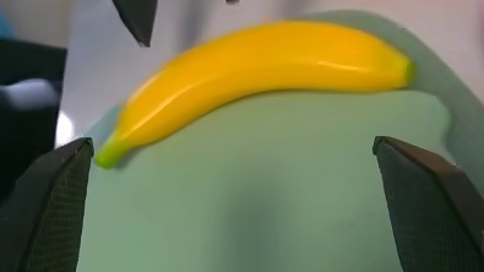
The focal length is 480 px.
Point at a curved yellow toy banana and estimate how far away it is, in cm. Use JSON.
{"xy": [297, 53], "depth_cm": 24.0}
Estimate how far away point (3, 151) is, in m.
0.520
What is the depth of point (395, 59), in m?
0.221
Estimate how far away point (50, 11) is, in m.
1.330
